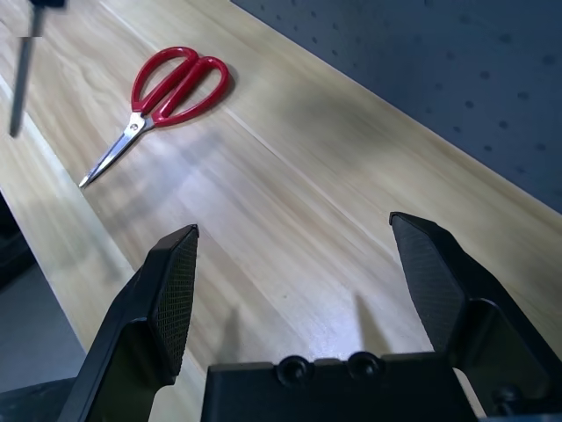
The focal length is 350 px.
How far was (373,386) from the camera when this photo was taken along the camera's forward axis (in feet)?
0.198

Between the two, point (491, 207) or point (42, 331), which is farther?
point (42, 331)

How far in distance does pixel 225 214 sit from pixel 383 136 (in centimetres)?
13.2

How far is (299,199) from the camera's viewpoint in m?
0.245

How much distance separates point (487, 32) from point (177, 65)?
248mm

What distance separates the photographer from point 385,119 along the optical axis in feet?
0.875

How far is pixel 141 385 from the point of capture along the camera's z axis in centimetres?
8.3

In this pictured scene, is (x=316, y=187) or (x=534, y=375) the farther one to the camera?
(x=316, y=187)

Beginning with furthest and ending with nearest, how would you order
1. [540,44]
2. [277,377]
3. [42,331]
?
[42,331], [540,44], [277,377]

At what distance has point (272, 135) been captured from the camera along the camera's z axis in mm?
271

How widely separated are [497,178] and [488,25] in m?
0.106

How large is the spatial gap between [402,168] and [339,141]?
50mm

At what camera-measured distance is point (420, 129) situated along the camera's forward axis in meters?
0.260

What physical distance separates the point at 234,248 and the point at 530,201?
202mm

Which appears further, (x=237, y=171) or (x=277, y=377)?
(x=237, y=171)

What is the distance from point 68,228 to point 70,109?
0.394 feet

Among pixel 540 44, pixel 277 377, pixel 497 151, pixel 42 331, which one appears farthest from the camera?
pixel 42 331

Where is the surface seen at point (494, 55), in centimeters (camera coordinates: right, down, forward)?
(11.7, -8.3, 18.3)

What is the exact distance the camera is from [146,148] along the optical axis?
0.279 m

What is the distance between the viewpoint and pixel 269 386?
0.201 ft

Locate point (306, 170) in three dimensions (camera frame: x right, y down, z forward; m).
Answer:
(0.022, -0.029, 0.254)

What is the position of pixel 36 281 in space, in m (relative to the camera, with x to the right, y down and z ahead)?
(-0.550, 0.163, 0.787)

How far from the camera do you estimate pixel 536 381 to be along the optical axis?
6.5cm
